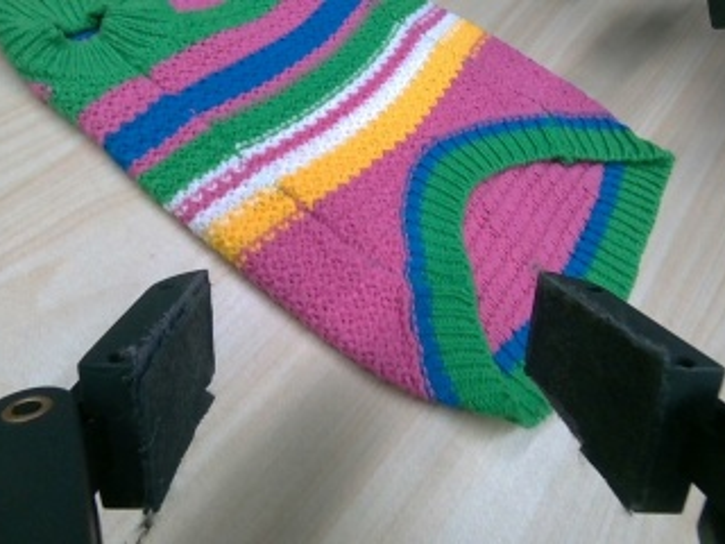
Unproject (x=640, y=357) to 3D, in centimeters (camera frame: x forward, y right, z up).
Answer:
(7.3, 4.0, -1.2)

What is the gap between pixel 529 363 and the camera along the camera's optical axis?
0.103 metres

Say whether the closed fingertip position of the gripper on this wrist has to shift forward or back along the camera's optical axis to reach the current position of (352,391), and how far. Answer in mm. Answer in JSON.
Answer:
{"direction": "forward", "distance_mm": 31}

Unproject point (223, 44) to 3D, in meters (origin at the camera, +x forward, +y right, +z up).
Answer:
(0.190, -0.055, 0.090)

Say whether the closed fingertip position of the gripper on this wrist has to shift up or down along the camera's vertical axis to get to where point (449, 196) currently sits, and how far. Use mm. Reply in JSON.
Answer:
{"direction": "up", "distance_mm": 35}

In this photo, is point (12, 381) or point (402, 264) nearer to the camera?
point (12, 381)

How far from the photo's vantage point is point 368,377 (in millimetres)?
148

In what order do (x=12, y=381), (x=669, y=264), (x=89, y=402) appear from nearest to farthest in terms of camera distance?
(x=89, y=402), (x=12, y=381), (x=669, y=264)

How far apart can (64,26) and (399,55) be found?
13.3 cm

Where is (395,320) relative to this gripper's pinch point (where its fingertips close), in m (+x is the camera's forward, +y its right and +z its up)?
(0.039, 0.008, -0.007)

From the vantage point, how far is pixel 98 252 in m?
0.147

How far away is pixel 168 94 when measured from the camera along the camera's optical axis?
6.84 inches

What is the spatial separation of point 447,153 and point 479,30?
80 mm

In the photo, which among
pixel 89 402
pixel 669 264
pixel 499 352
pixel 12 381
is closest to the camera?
pixel 89 402

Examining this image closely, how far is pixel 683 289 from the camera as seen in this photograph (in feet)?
0.625

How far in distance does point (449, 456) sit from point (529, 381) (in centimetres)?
3.5

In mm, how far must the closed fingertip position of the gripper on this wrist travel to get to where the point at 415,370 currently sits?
41

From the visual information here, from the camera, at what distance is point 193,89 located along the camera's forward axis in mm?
177

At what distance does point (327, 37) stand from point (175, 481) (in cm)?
17.8

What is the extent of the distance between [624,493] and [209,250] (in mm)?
126

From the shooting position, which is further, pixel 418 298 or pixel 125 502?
pixel 418 298

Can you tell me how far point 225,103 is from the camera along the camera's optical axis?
0.178m

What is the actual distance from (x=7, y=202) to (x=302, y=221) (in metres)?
0.094

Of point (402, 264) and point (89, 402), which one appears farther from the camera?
point (402, 264)

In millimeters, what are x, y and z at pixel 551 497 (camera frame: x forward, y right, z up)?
(143, 54, -64)

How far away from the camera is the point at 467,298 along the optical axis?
6.37 inches

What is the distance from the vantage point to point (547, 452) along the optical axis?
0.149 m
